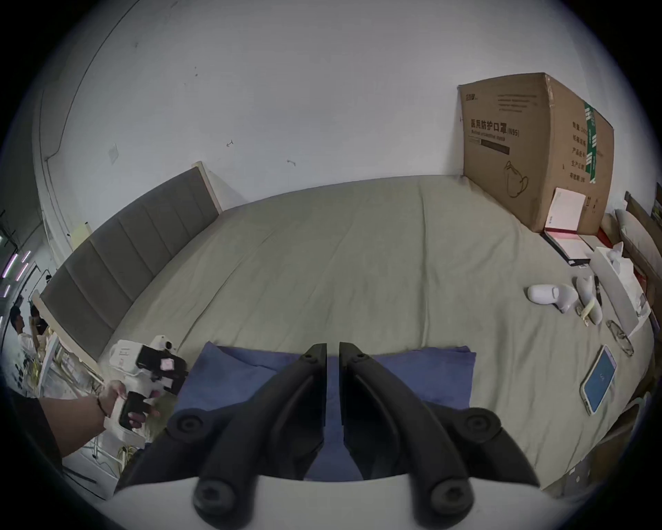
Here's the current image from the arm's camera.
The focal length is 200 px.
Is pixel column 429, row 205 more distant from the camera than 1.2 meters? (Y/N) N.
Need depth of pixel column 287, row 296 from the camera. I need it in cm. 40 centimeters.
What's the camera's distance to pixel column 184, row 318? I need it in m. 0.41 meters.
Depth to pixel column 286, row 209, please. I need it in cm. 82 centimeters.
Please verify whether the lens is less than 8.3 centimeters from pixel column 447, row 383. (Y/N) N.
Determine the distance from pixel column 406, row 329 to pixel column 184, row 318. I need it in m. 0.52 meters.
